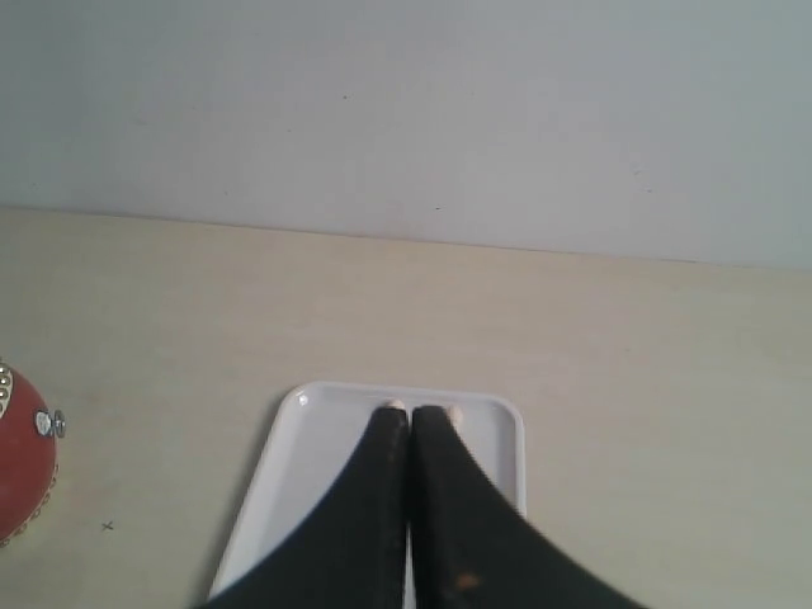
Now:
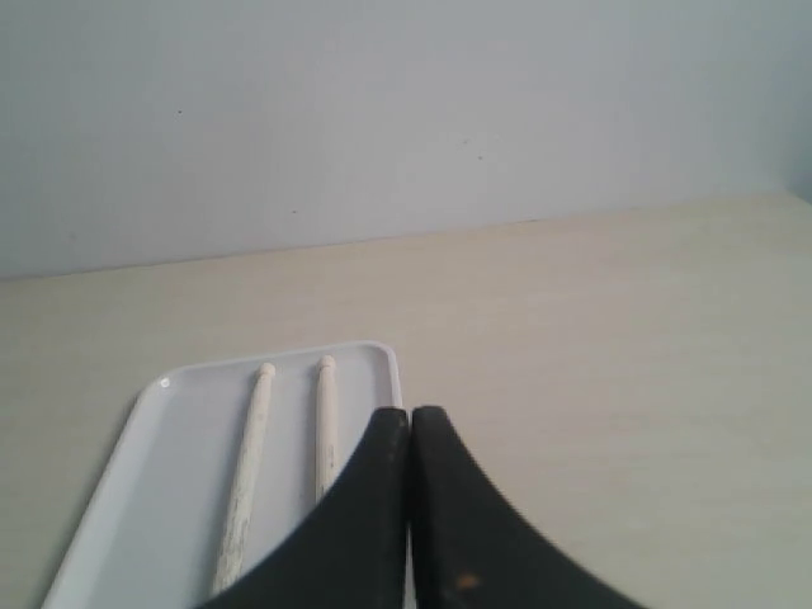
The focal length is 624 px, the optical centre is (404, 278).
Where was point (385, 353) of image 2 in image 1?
[512, 417]
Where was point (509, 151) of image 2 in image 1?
[682, 193]
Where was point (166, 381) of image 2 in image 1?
[305, 399]
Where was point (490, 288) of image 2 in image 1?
[629, 351]
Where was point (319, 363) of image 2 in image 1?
[445, 410]
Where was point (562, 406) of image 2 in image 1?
[686, 535]
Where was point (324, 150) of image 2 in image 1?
[481, 159]
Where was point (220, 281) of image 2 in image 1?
[356, 269]
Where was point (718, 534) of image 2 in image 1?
out of view
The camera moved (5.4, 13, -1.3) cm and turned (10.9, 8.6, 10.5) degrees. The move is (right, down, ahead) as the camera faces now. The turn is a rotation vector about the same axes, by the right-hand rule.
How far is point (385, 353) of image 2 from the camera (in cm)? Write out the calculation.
Same point in image 1: (512, 417)
Lens distortion: small
With the camera's turn undone = (512, 417) rotated by (-10.9, -8.6, -10.5) degrees = (457, 530)
Parallax in y = 530 − 353 = 177 px
Pixels from centre = 530 − 278 = 252 px
Depth = (focal length × move down − pixels from centre × move ahead) / parallax = (624 × 13 − 252 × (-1.3)) / 177 = (8112 − (-327.6)) / 177 = 8439.6 / 177 = 47.7 cm
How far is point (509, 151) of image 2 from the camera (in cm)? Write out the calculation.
Same point in image 1: (682, 193)
Lens distortion: small
With the camera's turn undone = (682, 193) rotated by (-10.9, -8.6, -10.5) degrees = (565, 275)
Parallax in y = 275 − 151 = 124 px
Pixels from centre = 275 − 278 = -3 px
Depth = (focal length × move down − pixels from centre × move ahead) / parallax = (624 × 13 − (-3) × (-1.3)) / 124 = (8112 − 3.9) / 124 = 8108.1 / 124 = 65.4 cm
